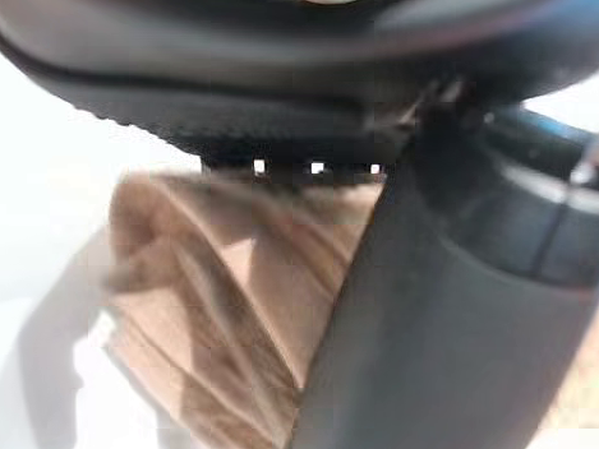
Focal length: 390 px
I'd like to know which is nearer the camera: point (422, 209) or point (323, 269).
point (422, 209)
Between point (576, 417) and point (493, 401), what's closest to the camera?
point (493, 401)
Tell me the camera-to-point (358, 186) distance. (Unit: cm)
8.6 cm
